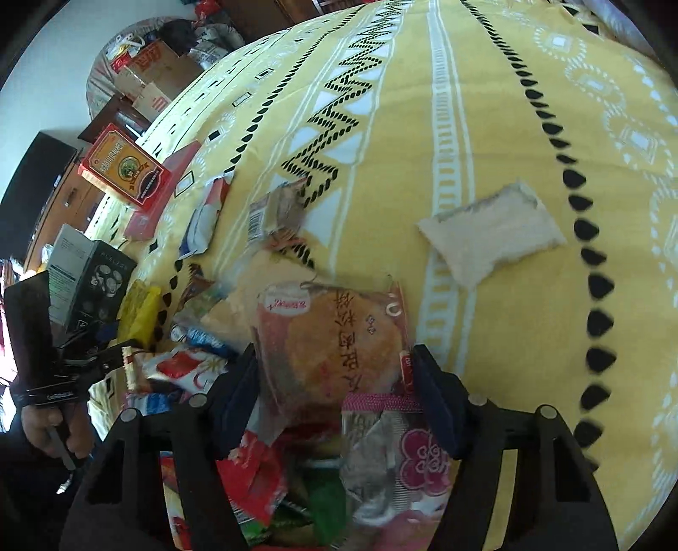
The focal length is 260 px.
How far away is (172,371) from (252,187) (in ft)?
0.586

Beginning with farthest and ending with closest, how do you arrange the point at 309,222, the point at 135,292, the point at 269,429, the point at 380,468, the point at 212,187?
1. the point at 212,187
2. the point at 135,292
3. the point at 309,222
4. the point at 269,429
5. the point at 380,468

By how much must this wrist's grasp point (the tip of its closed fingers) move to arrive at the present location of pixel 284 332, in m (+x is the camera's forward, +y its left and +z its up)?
(-0.015, 0.025, 0.014)

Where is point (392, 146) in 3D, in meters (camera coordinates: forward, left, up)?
(0.171, -0.040, 0.100)

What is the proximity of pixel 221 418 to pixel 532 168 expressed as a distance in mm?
201

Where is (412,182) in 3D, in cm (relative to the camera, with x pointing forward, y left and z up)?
(15.1, -4.7, 6.3)

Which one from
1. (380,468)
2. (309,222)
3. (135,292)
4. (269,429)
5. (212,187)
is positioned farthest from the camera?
(212,187)

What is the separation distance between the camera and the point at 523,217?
11.1 cm

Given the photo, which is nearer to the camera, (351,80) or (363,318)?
(363,318)

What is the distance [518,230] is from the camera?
11.0 centimetres

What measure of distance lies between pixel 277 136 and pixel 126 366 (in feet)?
0.890

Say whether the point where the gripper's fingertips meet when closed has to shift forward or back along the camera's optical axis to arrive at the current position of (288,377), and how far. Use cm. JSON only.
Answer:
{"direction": "back", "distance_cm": 2.2}

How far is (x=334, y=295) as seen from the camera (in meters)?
0.119

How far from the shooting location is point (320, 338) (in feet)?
0.366

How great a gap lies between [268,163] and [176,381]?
0.694ft

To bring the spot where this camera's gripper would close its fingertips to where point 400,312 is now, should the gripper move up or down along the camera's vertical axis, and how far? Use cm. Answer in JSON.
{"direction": "up", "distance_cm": 2.3}

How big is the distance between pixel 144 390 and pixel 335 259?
0.565 ft

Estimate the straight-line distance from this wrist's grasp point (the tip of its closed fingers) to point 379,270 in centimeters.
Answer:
4.9

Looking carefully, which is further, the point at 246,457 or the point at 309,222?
the point at 309,222

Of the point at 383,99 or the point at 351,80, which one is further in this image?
the point at 351,80

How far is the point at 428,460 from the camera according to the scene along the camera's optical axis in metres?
0.078

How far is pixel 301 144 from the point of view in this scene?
22.4 cm

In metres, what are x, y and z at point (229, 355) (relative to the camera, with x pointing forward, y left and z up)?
(0.139, 0.064, -0.043)

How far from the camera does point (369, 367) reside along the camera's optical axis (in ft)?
0.348

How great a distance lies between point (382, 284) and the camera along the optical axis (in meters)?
0.134

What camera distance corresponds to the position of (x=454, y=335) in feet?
0.358
